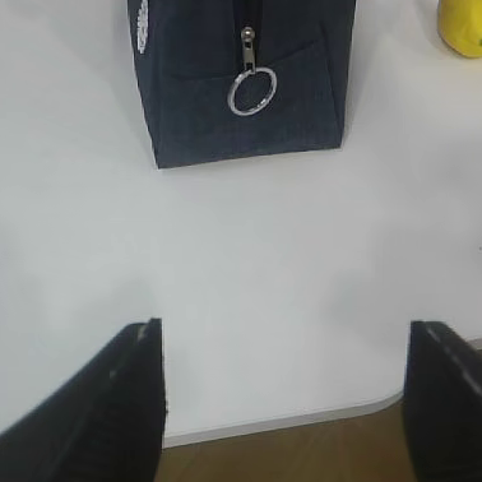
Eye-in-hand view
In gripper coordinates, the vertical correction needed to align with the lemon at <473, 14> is 3.5 cm up.
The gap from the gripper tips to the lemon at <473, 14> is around 41.2 cm.
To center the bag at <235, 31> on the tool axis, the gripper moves 2.6 cm to the left and 3.5 cm up.
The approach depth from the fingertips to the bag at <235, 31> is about 27.1 cm.
